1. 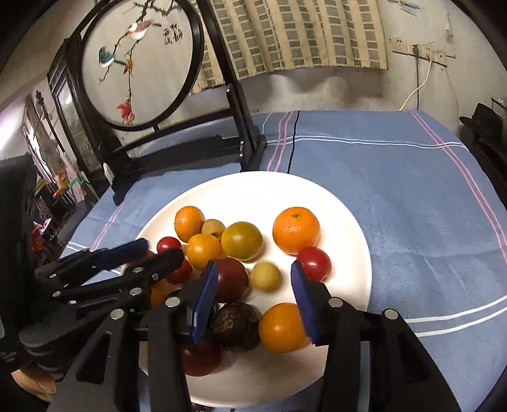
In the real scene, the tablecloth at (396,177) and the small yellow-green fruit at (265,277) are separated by 0.229 m, point to point.
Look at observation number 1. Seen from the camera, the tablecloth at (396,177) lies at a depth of 0.222 m.
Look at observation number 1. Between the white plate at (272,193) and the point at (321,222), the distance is 0.073 m.
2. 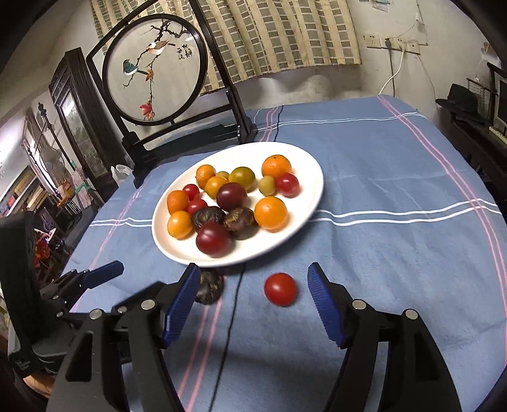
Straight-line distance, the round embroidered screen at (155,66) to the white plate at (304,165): 0.403 m.
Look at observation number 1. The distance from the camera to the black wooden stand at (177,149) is 0.340 m.
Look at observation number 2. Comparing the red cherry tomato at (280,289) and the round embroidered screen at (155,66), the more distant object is the round embroidered screen.
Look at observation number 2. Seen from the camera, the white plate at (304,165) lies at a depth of 0.277 m.
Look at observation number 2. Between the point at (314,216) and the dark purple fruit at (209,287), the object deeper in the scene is the point at (314,216).
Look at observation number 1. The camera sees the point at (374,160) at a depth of 0.258 m.
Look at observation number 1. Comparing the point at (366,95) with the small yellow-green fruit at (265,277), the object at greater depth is the point at (366,95).
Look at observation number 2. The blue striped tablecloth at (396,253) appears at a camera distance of 0.160 m.
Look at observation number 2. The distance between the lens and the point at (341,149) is 0.310 m.
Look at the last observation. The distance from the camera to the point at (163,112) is 0.396 m.
